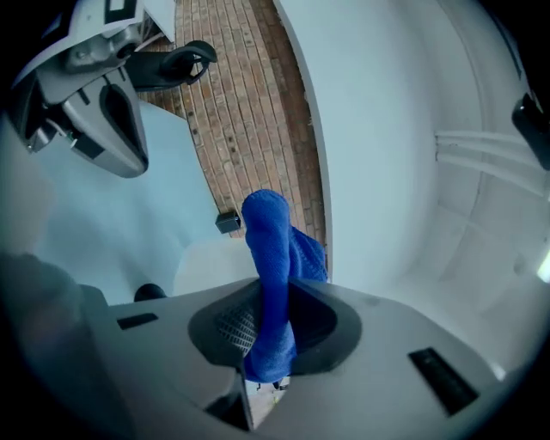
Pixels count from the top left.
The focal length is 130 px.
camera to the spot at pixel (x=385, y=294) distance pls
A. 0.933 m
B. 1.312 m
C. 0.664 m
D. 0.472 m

B. 1.312 m

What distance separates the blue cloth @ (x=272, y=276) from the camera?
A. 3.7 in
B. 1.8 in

A. 3.7 in

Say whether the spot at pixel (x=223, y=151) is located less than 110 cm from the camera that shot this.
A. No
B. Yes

B. Yes

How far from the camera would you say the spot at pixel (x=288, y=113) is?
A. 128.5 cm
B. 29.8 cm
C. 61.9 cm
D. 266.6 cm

C. 61.9 cm

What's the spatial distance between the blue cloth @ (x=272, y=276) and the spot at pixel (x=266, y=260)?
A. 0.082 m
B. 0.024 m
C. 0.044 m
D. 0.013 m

D. 0.013 m

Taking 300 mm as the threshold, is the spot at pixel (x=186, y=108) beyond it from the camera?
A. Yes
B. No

A. Yes

